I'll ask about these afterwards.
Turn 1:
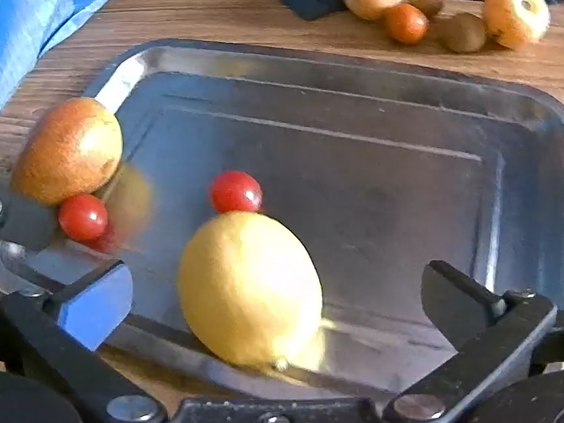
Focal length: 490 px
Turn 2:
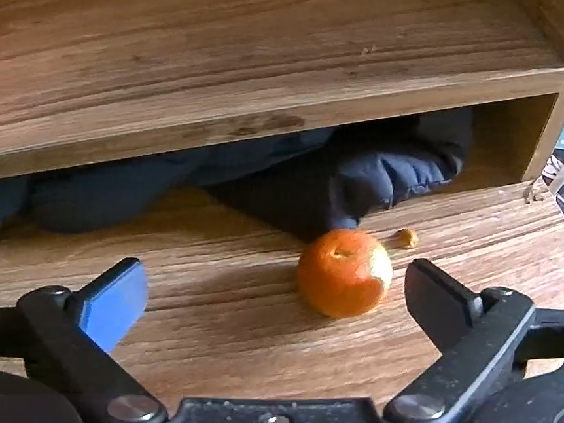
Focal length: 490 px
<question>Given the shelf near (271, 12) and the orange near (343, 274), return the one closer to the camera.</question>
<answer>The orange, I think.</answer>
